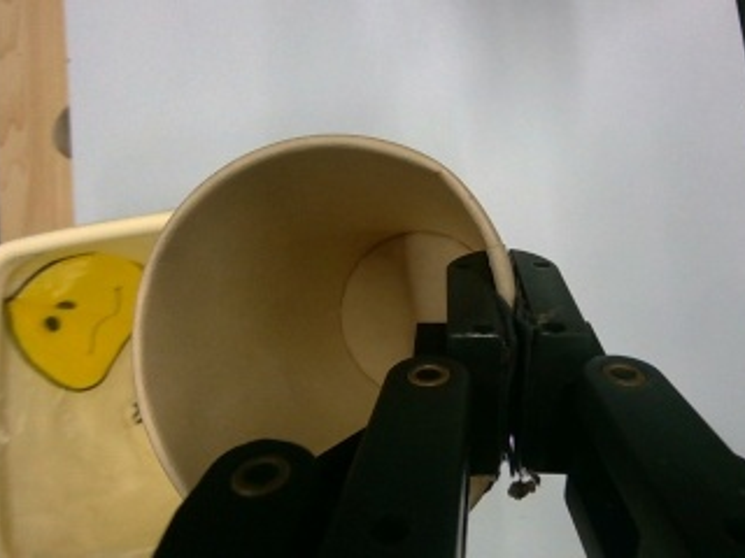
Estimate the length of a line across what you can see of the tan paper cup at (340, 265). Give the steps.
True span ≈ 7.2 cm
Opposite edges: (138, 400), (462, 185)
Span in the image = √((462 - 138)² + (400 - 185)²) = 389 px
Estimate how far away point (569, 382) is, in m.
0.080
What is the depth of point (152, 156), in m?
0.391
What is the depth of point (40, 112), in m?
0.437
